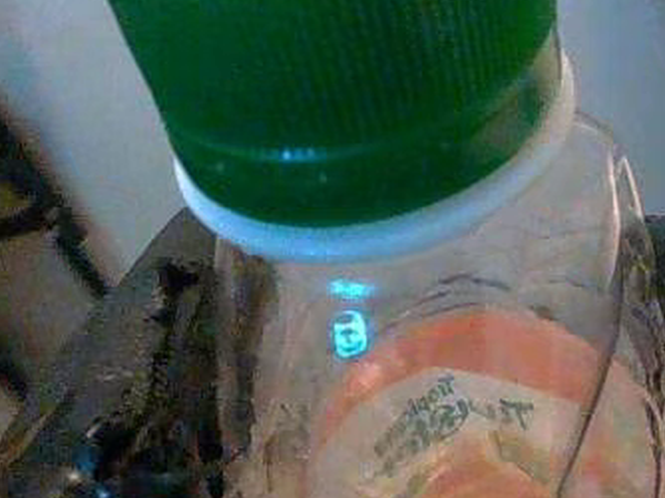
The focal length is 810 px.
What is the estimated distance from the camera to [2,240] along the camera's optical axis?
0.900 metres

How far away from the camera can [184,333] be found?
2.81 inches

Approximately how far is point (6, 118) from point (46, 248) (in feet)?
0.500

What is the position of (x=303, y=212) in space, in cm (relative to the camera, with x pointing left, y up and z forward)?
(0.2, 0.3, 6.3)

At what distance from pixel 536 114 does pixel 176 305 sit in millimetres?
36

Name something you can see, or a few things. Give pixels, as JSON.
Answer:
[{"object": "clear plastic bottle", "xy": [441, 437]}]

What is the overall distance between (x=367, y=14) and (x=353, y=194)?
0.044 feet

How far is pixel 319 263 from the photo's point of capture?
69 millimetres

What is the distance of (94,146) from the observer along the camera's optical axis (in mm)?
897

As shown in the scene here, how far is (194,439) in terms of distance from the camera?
0.073 m

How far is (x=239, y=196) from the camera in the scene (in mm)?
64

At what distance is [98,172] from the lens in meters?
0.915

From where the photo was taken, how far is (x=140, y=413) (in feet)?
0.213

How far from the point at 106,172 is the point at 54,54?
0.458 feet

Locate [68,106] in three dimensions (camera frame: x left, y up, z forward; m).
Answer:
(0.282, 0.153, 0.876)
